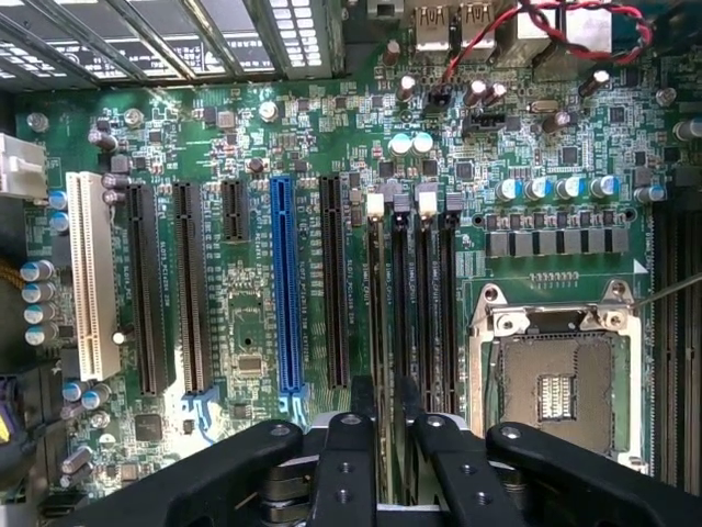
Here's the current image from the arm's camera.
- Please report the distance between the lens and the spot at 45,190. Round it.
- 19 cm
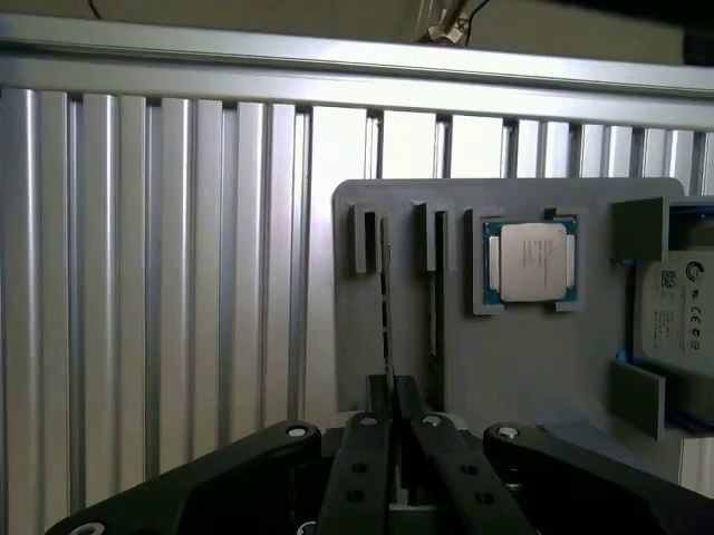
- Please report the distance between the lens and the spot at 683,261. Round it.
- 22 cm
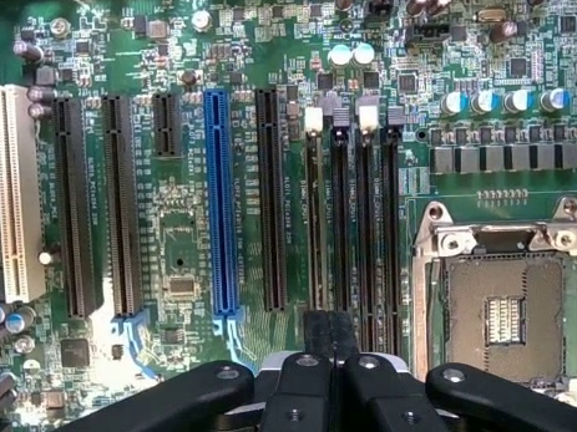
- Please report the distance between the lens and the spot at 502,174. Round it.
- 20 cm
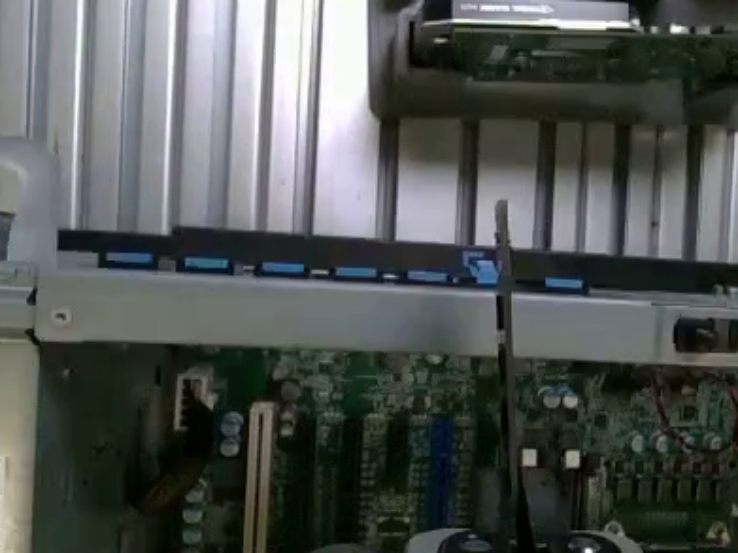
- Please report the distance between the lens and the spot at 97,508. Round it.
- 25 cm
